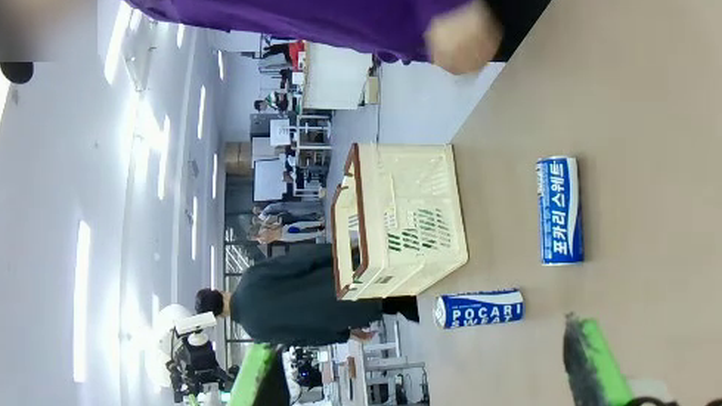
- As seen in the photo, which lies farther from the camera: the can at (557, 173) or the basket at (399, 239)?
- the basket
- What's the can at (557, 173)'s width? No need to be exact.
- 47 millimeters
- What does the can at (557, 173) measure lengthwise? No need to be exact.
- 120 millimeters
